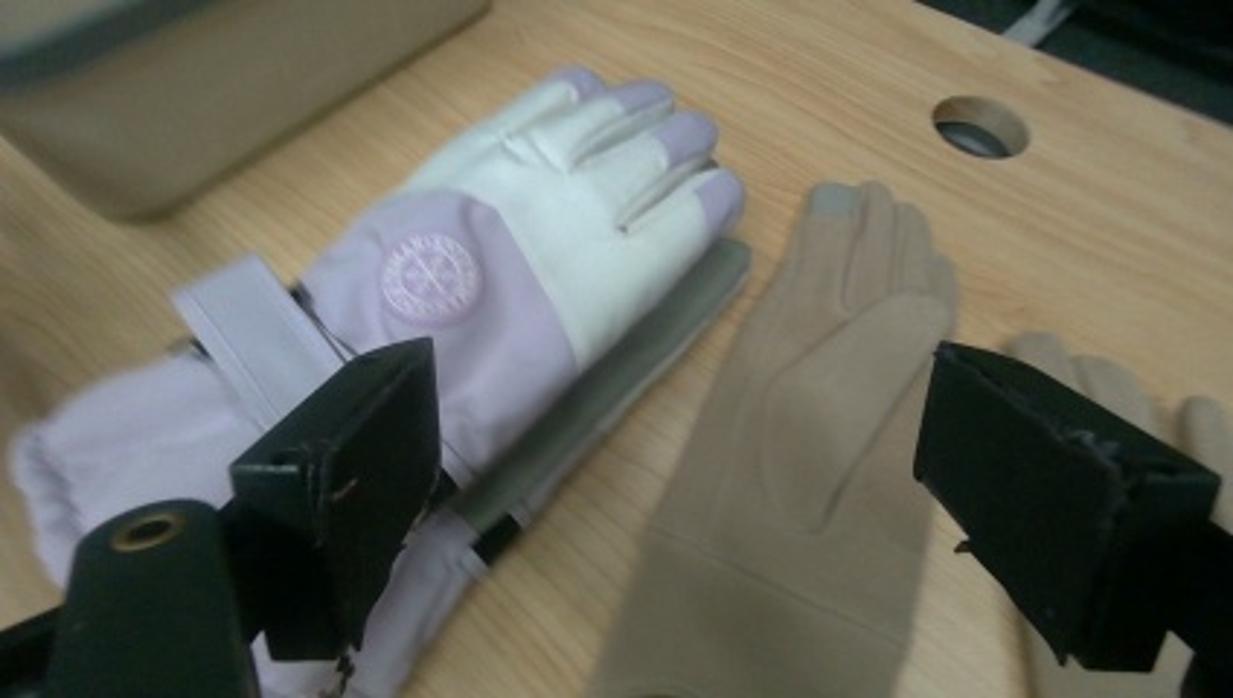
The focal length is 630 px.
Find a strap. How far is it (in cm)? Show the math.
Position in the image: (271, 350)
Edges: (219, 365), (294, 300)
Apparent span = sqrt((294 - 219)**2 + (365 - 300)**2) = 99 px
Actual span ~ 2.6 cm
Depth = focal length * actual span / apparent span = 630 * 2.6 / 99 = 16.5 cm
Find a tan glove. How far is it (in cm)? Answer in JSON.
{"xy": [815, 437], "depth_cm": 23.8}
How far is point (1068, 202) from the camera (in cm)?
30.4
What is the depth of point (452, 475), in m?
0.167
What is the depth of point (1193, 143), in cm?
32.6
